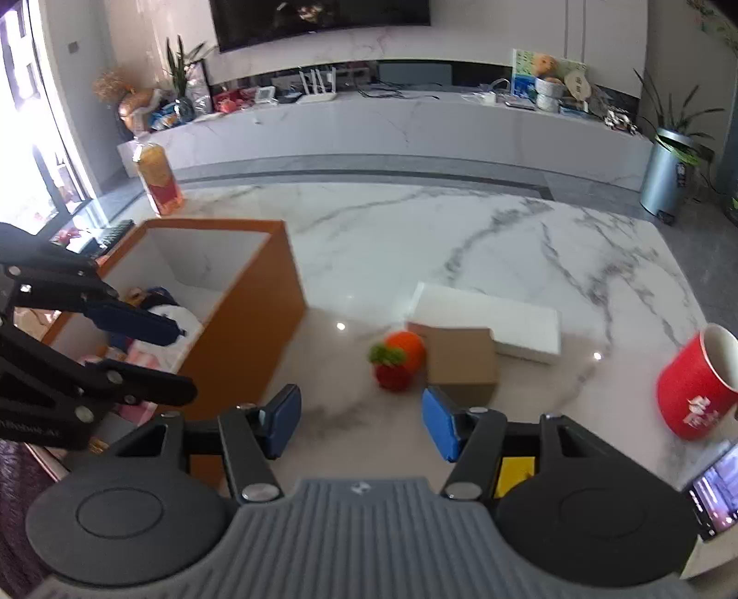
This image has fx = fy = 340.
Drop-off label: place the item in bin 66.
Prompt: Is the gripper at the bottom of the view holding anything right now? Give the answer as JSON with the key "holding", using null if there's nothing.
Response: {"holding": null}

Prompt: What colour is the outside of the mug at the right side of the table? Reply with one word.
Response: Red

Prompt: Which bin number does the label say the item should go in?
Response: Bin 66

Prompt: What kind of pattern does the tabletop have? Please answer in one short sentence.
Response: The tabletop is white with grey marble-like veins.

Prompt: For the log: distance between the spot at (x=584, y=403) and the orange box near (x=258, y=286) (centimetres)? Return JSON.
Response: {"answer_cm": 31.6}

